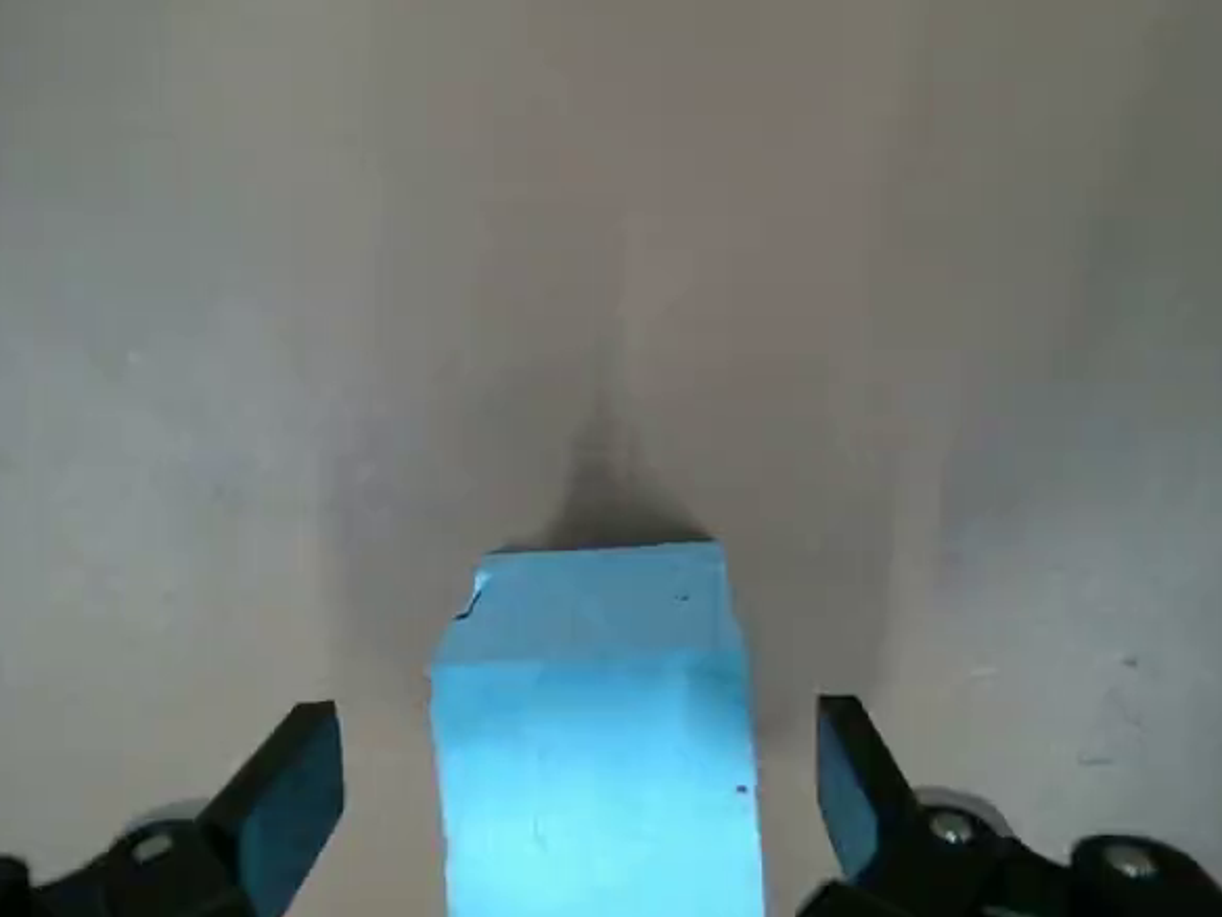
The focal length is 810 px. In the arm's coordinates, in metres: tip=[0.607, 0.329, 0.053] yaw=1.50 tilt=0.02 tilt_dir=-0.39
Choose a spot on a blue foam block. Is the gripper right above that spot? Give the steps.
Blue foam block: pixel (597, 754)
Spot straight below the gripper: (586, 704)
Error right in the picture ≈ 0.003 m
Error up in the picture ≈ -0.005 m
Picture right, in the arm's axes = (cos(yaw), sin(yaw)) = (cos(1.50), sin(1.50)) = (0.071, 0.997)
Picture up, in the arm's axes = (-sin(yaw), cos(yaw)) = (-0.997, 0.071)
Move = error right × picture right + error up × picture up = 0.003 × (0.071, 0.997) + (-0.005) × (-0.997, 0.071) = (0.005, 0.003) m
Target = tip + move = (0.607, 0.329) + (0.005, 0.003) = (0.612, 0.332) m
Length of the move = √(0.005² + 0.003²) = 0.006 m
Lined up (within 0.02 m)? 0.006 < 0.02, so yes
